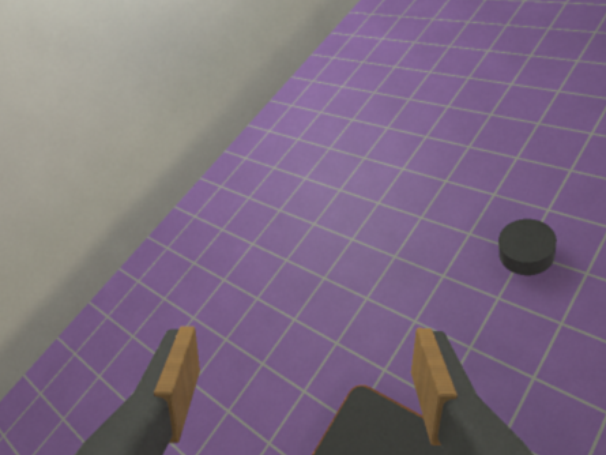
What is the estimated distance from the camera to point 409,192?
450 mm

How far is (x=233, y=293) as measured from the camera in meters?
0.446

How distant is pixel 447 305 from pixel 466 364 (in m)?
0.048

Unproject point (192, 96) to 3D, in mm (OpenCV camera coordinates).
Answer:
(-152, -180, 689)

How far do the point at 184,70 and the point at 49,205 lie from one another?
0.804 ft

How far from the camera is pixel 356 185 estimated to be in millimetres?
476

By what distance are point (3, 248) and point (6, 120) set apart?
0.469ft

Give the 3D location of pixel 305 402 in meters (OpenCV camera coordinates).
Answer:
(0.002, 0.130, 0.362)

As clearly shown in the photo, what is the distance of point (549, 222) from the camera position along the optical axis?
1.264 ft

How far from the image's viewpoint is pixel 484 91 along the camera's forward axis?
19.52 inches

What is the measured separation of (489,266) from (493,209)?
0.056m

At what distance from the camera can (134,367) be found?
0.433 metres

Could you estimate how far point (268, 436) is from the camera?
1.165ft

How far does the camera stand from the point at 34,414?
0.438m
